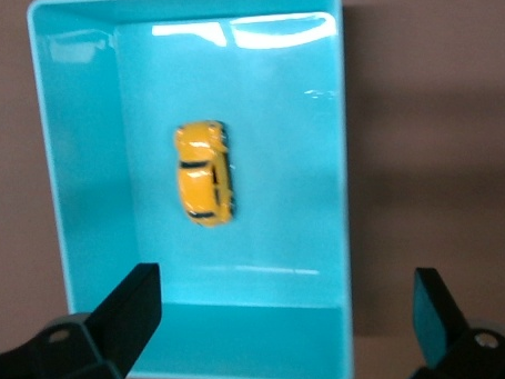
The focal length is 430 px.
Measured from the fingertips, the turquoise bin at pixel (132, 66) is 34.0 centimeters away.
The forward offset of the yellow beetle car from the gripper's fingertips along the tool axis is 24.6 centimeters.
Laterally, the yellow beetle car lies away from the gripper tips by 9.6 centimeters left.
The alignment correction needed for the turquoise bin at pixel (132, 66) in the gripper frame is 17.3 centimeters left and 10.2 centimeters up.
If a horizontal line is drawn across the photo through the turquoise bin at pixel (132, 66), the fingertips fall below it.
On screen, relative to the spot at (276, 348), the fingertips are higher.
